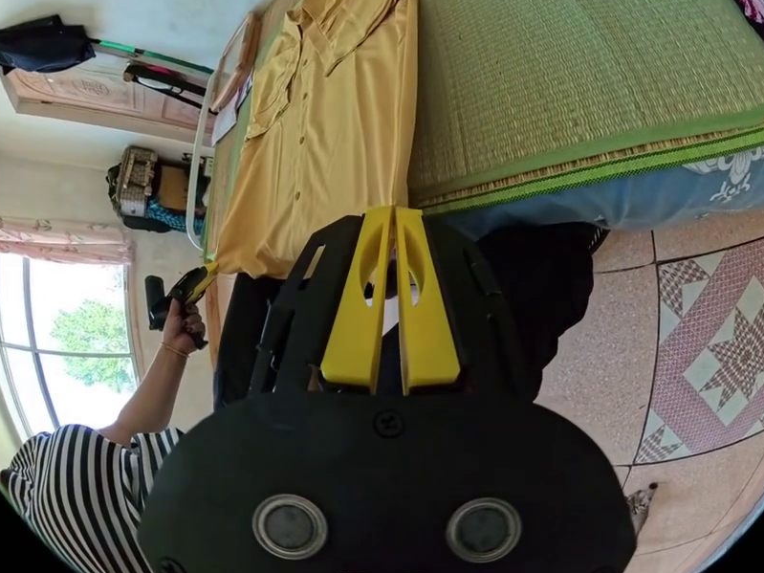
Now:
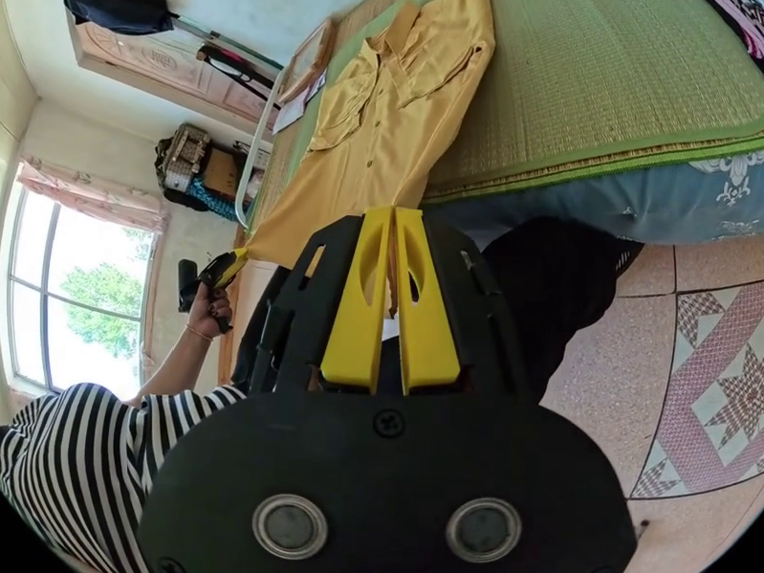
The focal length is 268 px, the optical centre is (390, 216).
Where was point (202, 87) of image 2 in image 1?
[138, 106]
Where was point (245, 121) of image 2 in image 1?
[187, 132]
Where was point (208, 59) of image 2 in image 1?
[137, 79]
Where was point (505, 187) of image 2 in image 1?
[442, 207]
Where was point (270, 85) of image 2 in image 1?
[202, 92]
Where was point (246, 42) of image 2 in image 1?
[171, 52]
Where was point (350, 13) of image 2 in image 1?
[272, 3]
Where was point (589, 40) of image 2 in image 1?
[537, 2]
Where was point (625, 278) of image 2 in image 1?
[600, 253]
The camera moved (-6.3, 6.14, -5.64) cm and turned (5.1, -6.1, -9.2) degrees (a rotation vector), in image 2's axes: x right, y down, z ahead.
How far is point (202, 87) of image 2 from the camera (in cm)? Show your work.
Same point in image 1: (138, 106)
Lens distortion: too large to triangulate
Depth ≈ 153.4 cm
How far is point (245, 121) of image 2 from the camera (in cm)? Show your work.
Same point in image 1: (187, 132)
Lens distortion: too large to triangulate
Depth ≈ 198.7 cm
